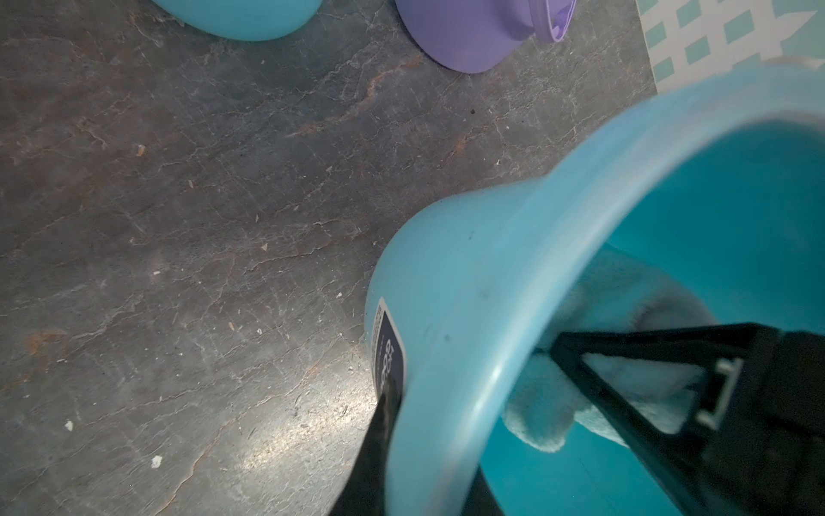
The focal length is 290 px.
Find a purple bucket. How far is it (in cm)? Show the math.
Position in the image: (468, 33)
Opposite edges: (412, 36), (563, 36)
Size in pixels = 563 - 412 = 151 px
Physical size ≈ 15.4 cm
Distance = focal length · physical size / size in pixels = 290 · 15.4 / 151 = 29.6 cm
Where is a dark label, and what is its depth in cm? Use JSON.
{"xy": [388, 346], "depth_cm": 10.6}
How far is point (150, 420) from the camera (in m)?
0.218
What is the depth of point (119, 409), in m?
0.212
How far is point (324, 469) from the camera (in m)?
0.262
